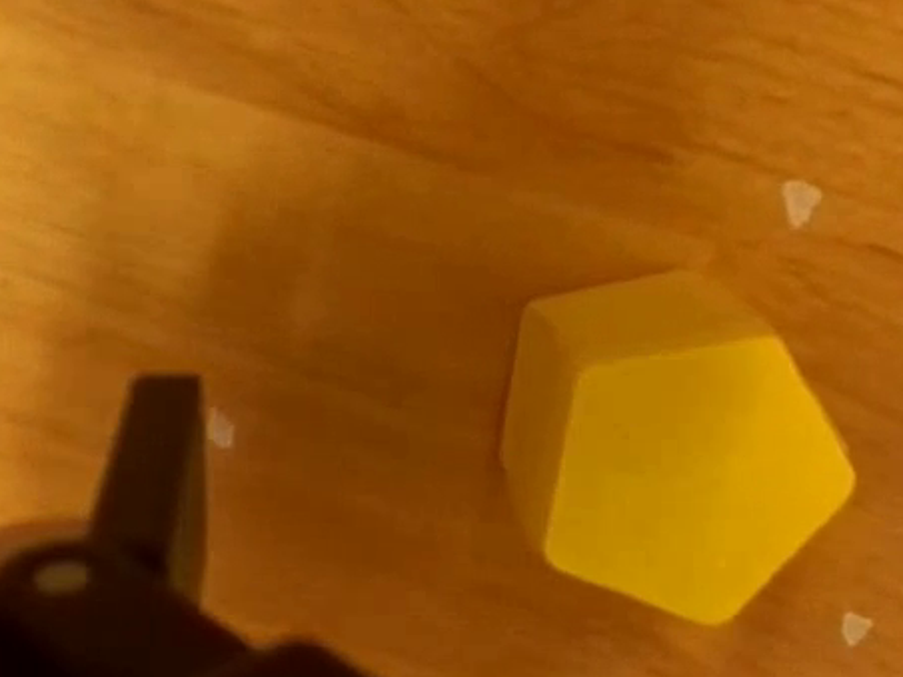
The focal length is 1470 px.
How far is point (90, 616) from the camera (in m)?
0.109
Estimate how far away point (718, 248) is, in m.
0.224
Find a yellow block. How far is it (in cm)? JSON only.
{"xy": [702, 472], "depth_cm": 19.1}
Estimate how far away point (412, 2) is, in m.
0.215
